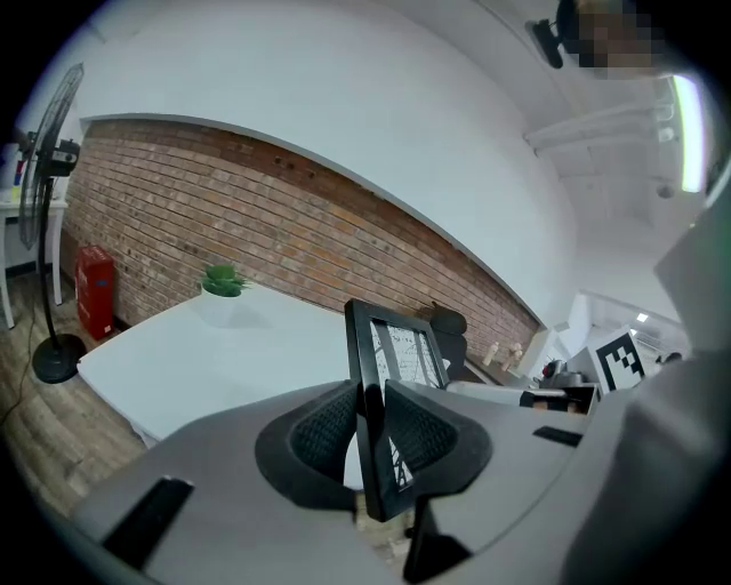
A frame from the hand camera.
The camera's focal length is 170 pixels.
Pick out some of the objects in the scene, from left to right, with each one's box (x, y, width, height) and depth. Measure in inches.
- green potted plant: [201, 265, 48, 62]; 13.9 in
- black office chair: [429, 302, 38, 78]; 40.2 in

